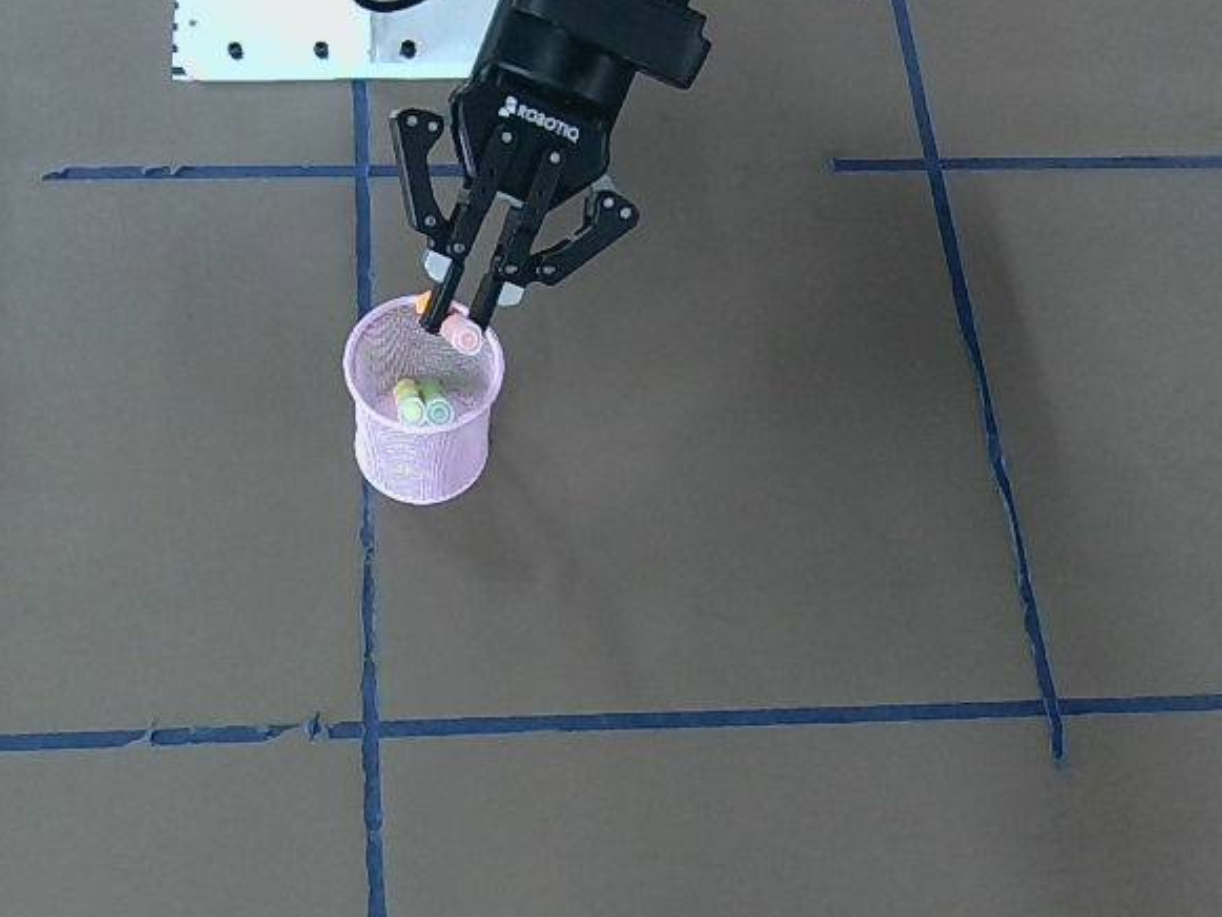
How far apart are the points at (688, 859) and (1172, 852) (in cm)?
27.5
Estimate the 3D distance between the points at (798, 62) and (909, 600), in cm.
42.5
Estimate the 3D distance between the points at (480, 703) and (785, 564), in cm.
20.8
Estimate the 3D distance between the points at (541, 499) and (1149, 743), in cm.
38.4
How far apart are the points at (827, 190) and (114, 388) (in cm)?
50.4
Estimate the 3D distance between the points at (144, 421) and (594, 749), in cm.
34.8
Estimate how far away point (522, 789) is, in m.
0.821
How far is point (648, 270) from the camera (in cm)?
97.2
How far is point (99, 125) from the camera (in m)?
1.006
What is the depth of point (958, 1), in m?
1.079
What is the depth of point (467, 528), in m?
0.887
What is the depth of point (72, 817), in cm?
80.8
